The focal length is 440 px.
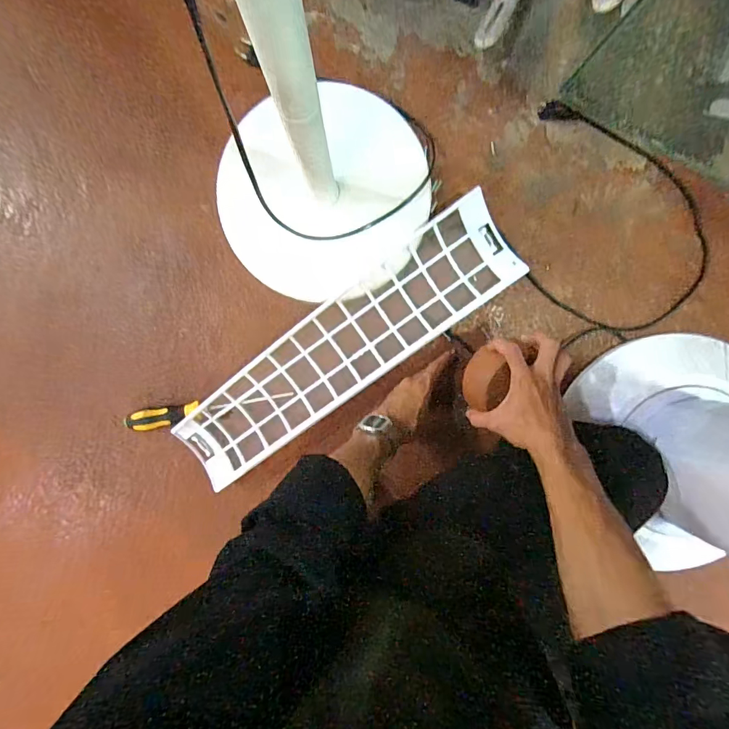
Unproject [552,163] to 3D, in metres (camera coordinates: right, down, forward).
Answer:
(0.264, -0.282, 0.618)

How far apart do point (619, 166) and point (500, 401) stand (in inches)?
15.37

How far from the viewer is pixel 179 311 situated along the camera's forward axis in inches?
25.52

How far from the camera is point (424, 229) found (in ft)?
1.949

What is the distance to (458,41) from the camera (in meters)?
0.591

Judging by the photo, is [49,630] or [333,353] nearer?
[333,353]

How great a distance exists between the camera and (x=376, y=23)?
59.7cm

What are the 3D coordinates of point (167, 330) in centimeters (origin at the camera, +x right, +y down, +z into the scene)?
(-29.2, -5.0, 65.3)

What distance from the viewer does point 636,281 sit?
633 mm

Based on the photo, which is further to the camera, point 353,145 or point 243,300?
point 243,300

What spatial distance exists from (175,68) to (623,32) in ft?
1.936

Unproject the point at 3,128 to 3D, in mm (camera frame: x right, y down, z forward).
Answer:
(-493, -322, 601)

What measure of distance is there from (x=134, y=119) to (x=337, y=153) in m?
0.289

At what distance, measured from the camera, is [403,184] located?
23.83 inches

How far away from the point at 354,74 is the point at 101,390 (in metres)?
0.580

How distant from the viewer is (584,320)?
0.639m

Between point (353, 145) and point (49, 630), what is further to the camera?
point (49, 630)

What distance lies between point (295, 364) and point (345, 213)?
22.1cm

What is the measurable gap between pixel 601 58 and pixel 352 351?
514 millimetres

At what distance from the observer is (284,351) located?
0.617 meters

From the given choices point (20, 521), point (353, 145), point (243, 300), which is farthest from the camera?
point (20, 521)

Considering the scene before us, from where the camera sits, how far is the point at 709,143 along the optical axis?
59.9cm

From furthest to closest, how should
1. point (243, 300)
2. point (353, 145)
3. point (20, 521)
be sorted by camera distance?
1. point (20, 521)
2. point (243, 300)
3. point (353, 145)
